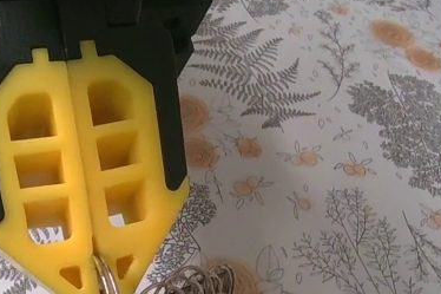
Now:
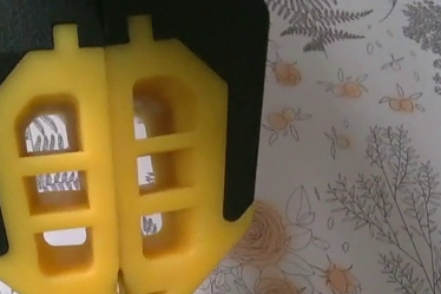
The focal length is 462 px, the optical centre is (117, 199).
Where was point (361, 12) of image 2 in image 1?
[310, 93]
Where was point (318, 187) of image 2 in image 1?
[285, 245]
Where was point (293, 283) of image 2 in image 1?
out of view
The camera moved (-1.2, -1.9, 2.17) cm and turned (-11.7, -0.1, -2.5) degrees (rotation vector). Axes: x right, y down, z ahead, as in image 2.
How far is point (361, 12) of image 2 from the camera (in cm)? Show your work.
Same point in image 1: (310, 93)
Lens distortion: small
Corrected for the turn = (310, 93) rotated by (11.7, 0.1, 2.5) degrees = (331, -3)
Shift in x = 331 - 361 = -30 px
Pixels from centre = 331 - 117 = 214 px
Depth = (focal length * move right - pixels from centre * move ahead) / shift = (462 * (-1.2) - 214 * 2.17) / (-30) = (-554.4 - 464.38) / (-30) = -1018.78 / (-30) = 34.0 cm
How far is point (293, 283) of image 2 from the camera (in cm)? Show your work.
Same point in image 1: out of view, so can't triangulate
Estimated depth ≈ 25.1 cm
